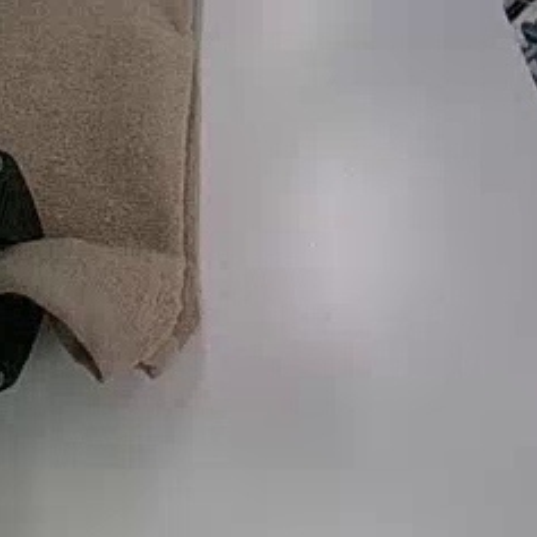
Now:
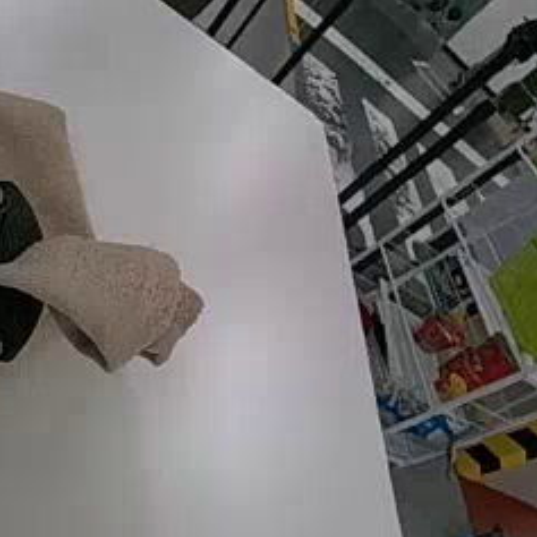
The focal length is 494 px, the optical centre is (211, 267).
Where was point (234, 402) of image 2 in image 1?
[406, 111]
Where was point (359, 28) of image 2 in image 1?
out of view
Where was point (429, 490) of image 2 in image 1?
out of view
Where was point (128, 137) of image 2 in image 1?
out of view
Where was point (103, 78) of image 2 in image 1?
out of view
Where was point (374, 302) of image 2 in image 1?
hidden
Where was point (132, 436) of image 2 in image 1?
[319, 136]
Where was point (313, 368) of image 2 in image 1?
[477, 83]
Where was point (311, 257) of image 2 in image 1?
out of view
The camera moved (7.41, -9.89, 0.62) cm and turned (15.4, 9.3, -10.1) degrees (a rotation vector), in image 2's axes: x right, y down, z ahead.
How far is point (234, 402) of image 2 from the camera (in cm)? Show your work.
Same point in image 1: (406, 111)
Lens distortion: small
Corrected for the turn = (406, 111) rotated by (-15.4, -9.3, 10.1) degrees = (324, 279)
Shift in y = 279 - 402 = -123 px
Pixels from centre = 279 - 267 = 12 px
Depth = (focal length * move down - pixels from centre * move ahead) / shift = (494 * (-9.89) - 12 * 0.62) / (-123) = (-4885.66 - 7.44) / (-123) = -4893.1 / (-123) = 39.8 cm
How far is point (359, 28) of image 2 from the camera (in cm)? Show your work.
Same point in image 1: out of view, so can't triangulate
Depth ~ 627.4 cm
